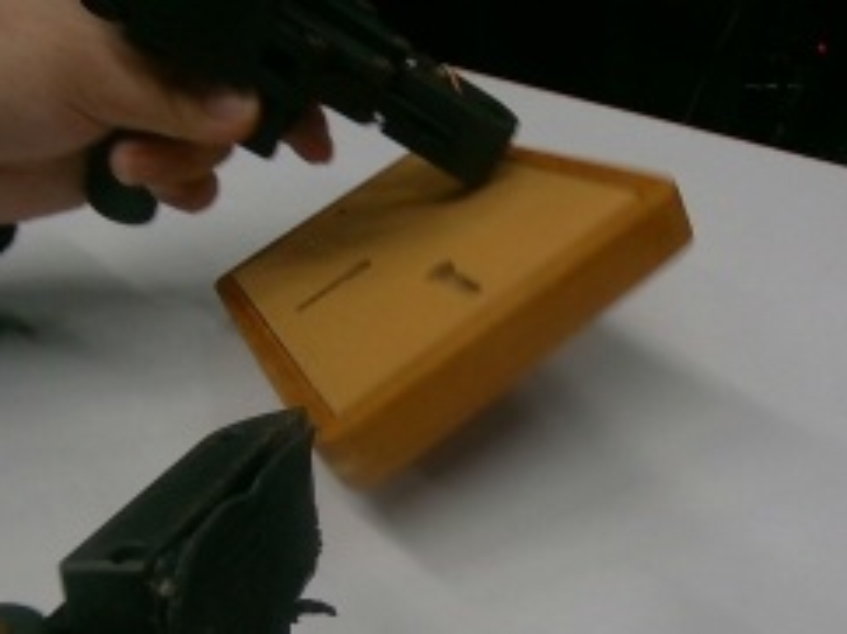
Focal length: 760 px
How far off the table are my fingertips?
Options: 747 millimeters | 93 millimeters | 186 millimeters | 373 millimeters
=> 93 millimeters
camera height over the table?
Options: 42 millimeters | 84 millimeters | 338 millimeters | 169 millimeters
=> 169 millimeters
